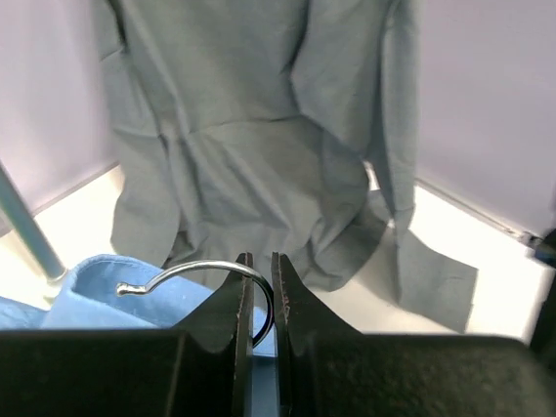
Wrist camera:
**Question:** What's the camera depth reading for pixel (198,73)? (Unit: cm) Format: JSON
**Answer:** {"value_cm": 48.9}

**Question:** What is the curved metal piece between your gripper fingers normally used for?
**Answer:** It is normally used to hang something from a rail or rod.

**Question:** between the light blue shirt at (104,290) and pixel (123,244) which is further from camera
Format: JSON
**Answer:** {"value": "pixel (123,244)"}

**Question:** Would you say pixel (382,82) is behind the slate grey shirt at (251,104), depth-wise, from the camera's view? Format: JSON
**Answer:** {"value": false}

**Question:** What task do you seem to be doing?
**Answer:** I seem to be moving a garment on a hanger, perhaps to hang it up or take it down.

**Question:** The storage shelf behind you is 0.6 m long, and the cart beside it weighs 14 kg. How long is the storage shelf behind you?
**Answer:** 0.6 m

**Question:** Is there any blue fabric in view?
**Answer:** Yes, there is blue fabric at the lower left.

